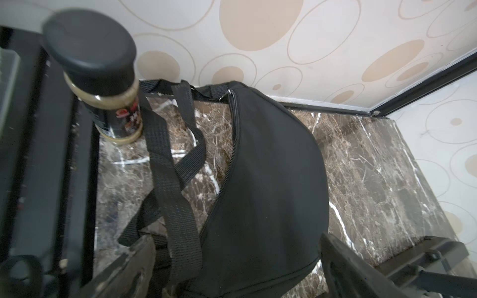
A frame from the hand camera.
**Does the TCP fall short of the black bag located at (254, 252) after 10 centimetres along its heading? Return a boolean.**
false

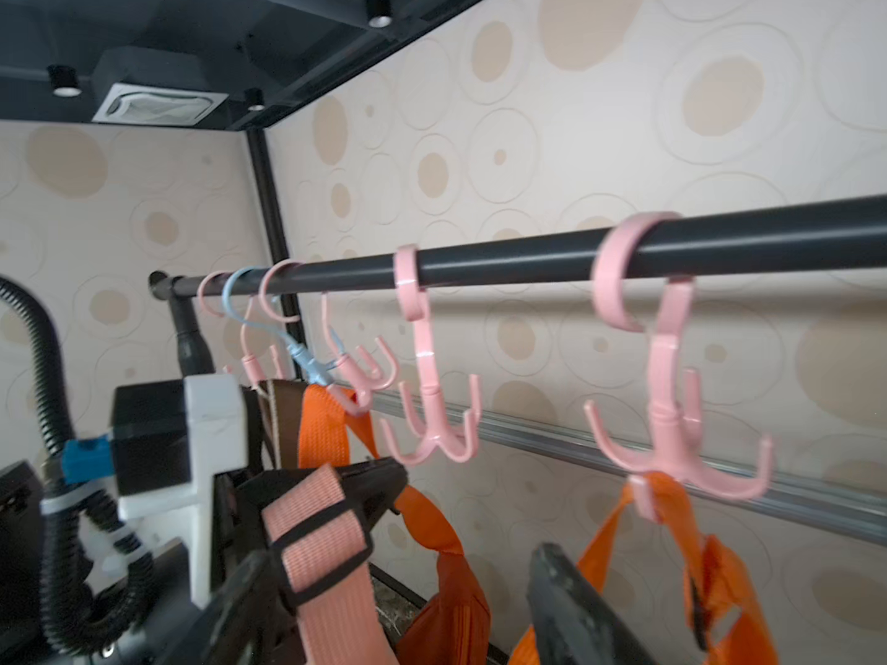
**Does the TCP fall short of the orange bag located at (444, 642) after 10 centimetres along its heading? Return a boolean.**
true

